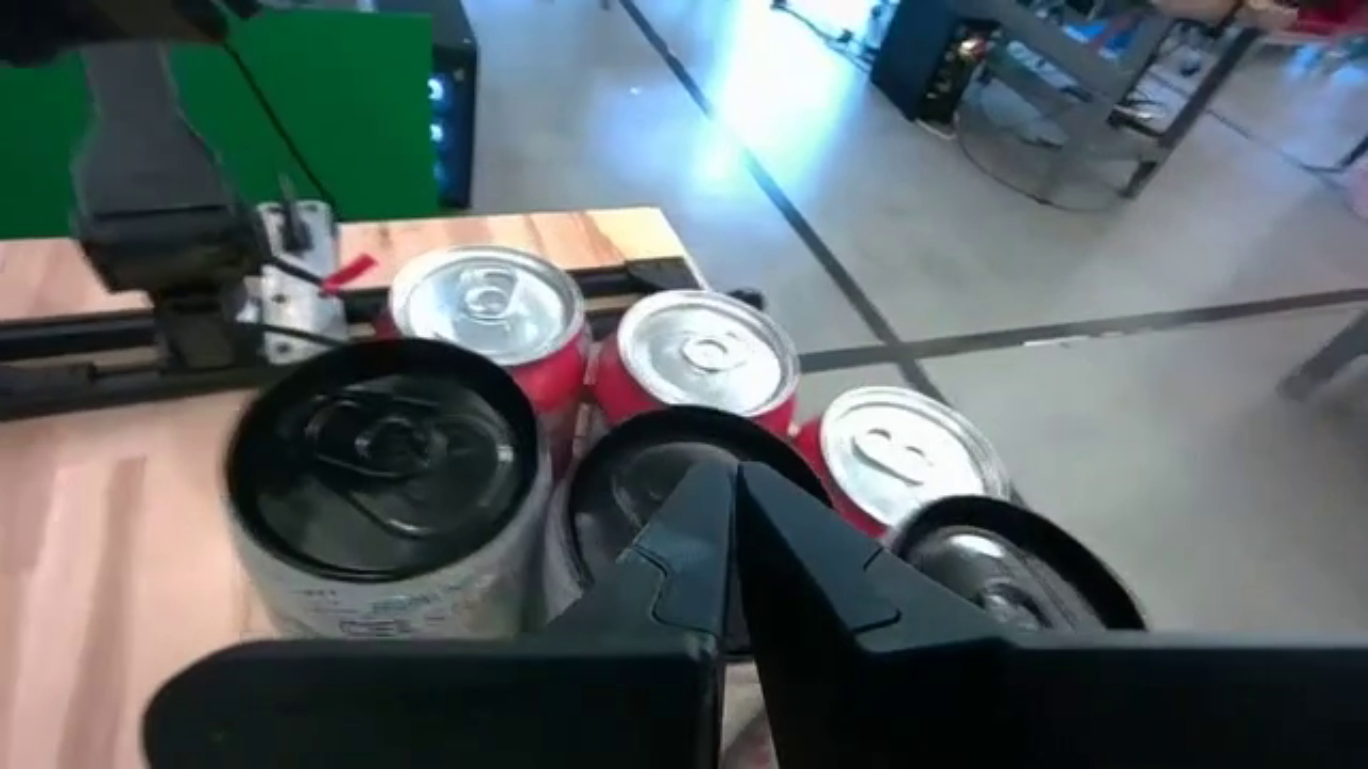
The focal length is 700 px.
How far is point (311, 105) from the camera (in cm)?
128.3
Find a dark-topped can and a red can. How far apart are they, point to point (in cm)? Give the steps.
Dark-topped can: pixel (387, 468), depth ≈ 12.3 cm
Red can: pixel (482, 297), depth ≈ 20.6 cm
Difference in the image plane ≈ 4.0 cm
Depth difference = 20.6 − 12.3 = 8.3 cm
Total distance = √(difference in the image plane² + depth difference²) = √(4.0² + 8.3²) = 9.2 cm
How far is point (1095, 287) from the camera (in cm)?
246.3
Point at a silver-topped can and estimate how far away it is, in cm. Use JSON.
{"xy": [900, 456], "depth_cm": 20.1}
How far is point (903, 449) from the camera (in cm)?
20.4
